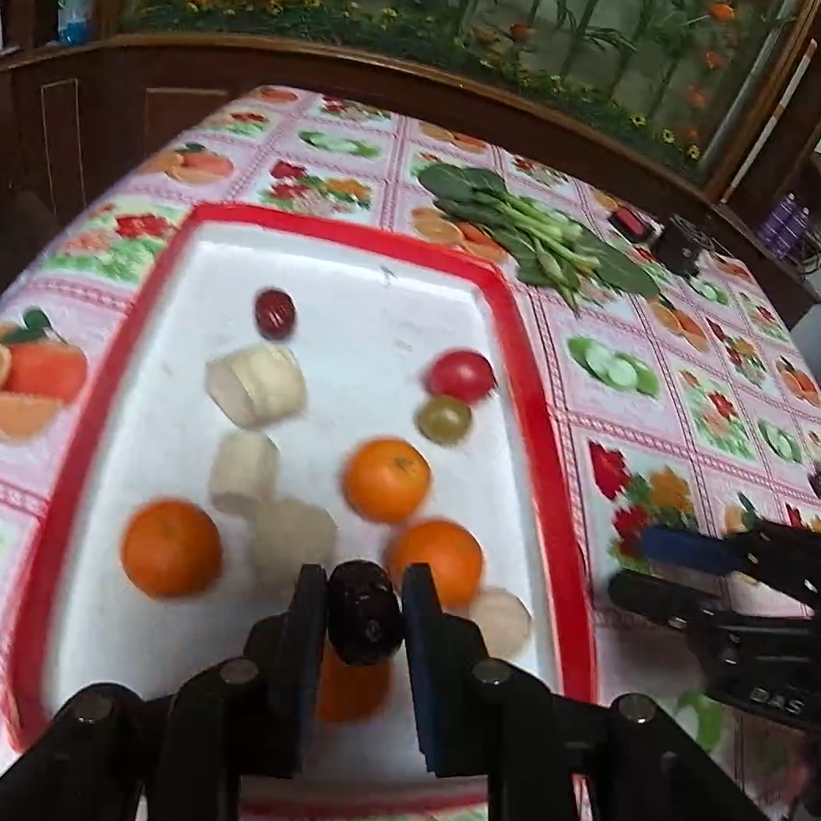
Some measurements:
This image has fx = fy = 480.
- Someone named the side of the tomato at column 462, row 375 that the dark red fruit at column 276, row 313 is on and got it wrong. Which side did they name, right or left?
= right
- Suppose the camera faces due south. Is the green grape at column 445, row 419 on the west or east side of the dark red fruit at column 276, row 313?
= west
